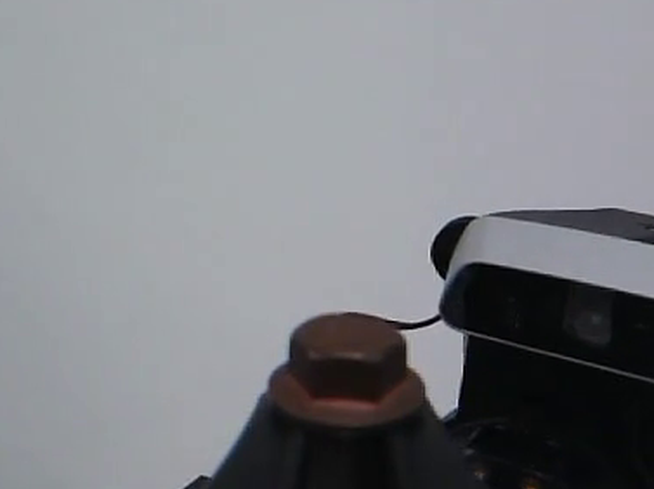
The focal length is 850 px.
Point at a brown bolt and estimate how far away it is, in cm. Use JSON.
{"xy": [347, 378], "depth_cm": 9.6}
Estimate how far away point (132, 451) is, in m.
0.81
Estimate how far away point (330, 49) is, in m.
0.68
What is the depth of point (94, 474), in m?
0.82
